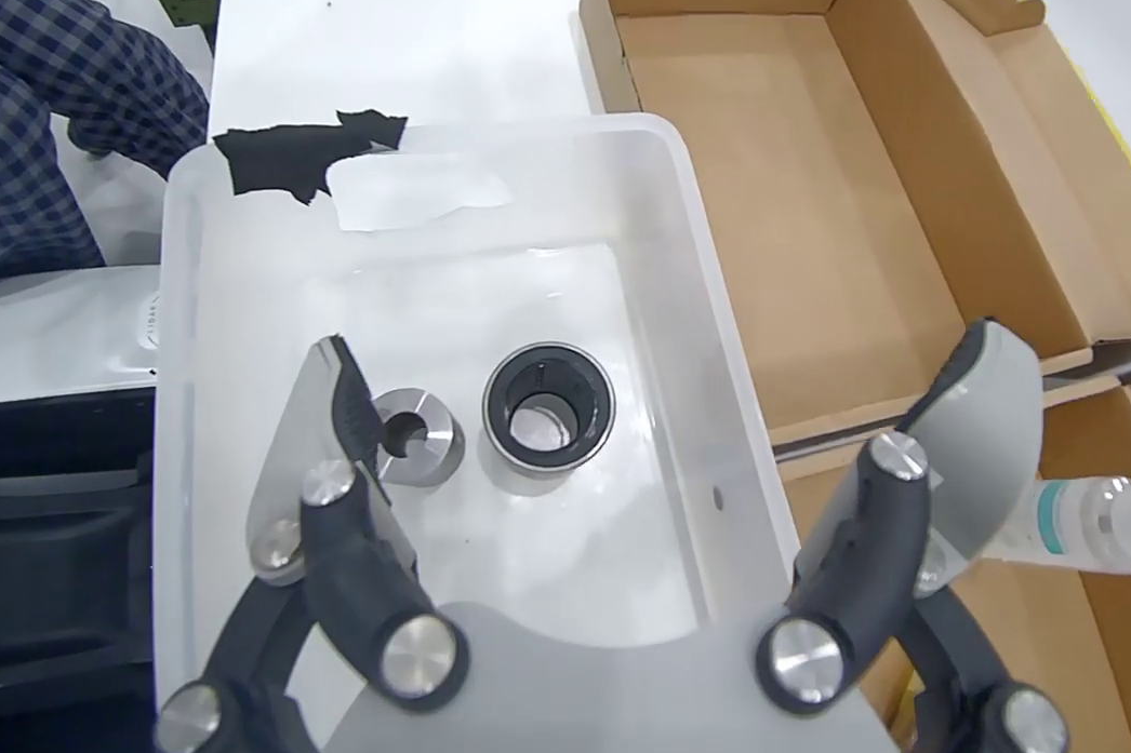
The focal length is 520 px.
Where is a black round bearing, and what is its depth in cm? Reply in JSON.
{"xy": [555, 381], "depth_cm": 22.7}
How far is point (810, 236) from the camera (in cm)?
33.5
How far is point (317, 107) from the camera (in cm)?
31.1
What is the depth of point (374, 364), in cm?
26.4
